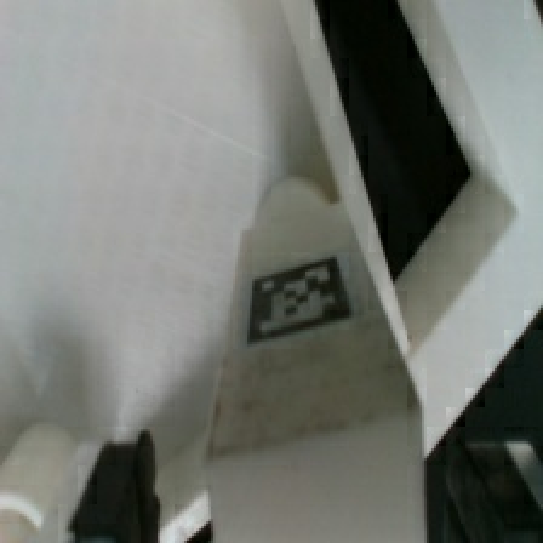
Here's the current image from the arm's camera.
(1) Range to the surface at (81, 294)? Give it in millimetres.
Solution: 141
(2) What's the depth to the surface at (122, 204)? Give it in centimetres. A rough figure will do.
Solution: 13
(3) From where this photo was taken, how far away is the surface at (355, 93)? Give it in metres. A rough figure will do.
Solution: 0.13
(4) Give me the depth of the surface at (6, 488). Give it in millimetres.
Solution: 141
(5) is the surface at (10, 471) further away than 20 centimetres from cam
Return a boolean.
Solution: False
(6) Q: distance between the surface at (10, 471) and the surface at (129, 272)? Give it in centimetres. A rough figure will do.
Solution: 6
